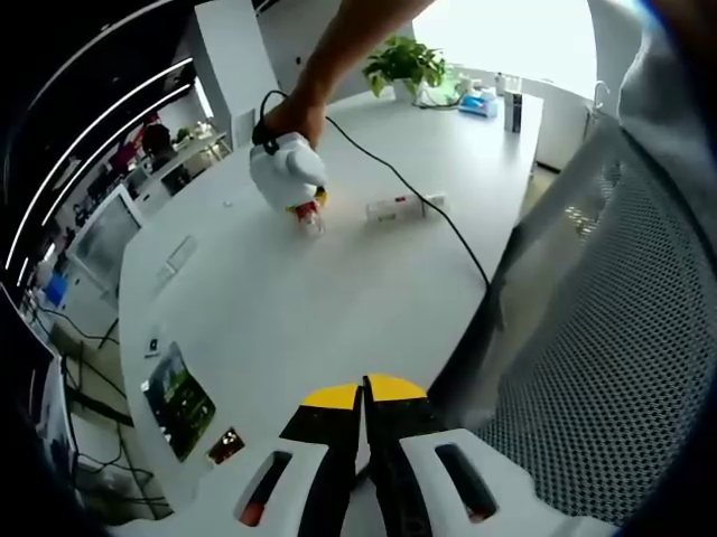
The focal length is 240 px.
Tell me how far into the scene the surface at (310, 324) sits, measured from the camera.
Roughly 25.8 centimeters

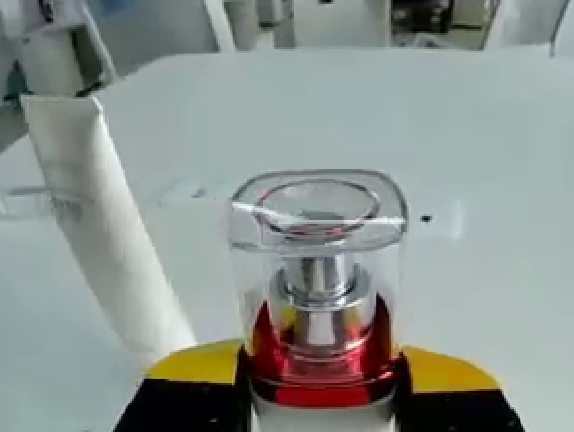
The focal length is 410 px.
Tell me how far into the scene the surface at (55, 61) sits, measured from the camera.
Roughly 307.8 centimeters

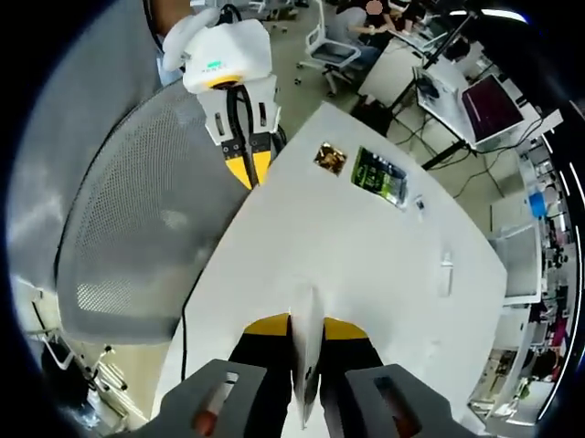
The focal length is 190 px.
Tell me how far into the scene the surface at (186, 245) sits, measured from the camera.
Roughly 28.4 centimeters

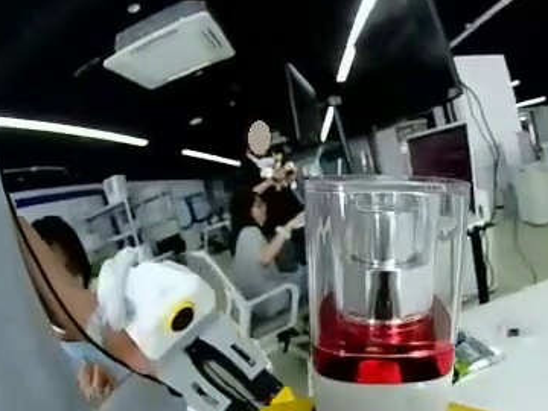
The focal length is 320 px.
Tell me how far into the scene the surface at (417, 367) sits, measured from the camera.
Roughly 6.6 centimeters

